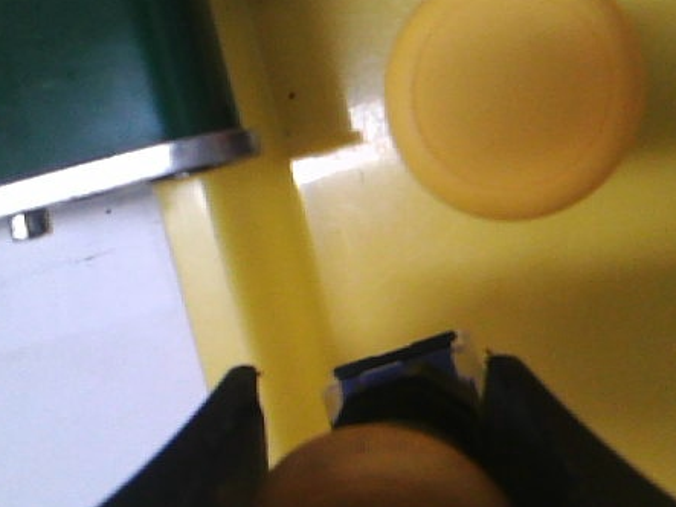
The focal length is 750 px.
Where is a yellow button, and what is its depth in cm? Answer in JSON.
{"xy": [516, 72], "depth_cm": 11.4}
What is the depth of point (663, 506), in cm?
7.5
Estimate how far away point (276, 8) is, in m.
0.193
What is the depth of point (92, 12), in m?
0.132
